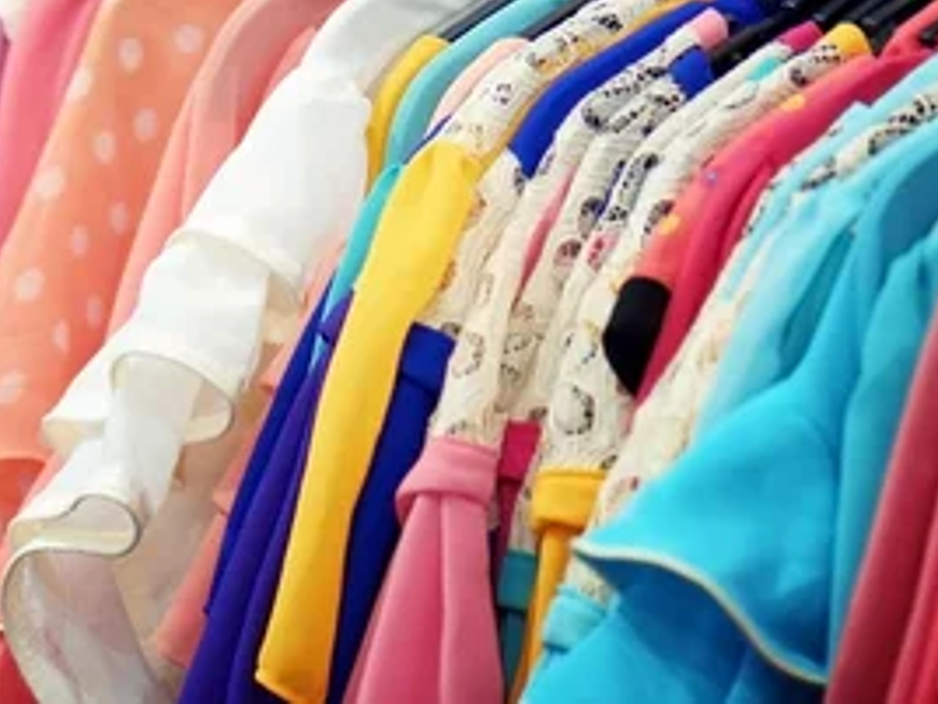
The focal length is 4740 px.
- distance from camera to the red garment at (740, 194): 6 ft
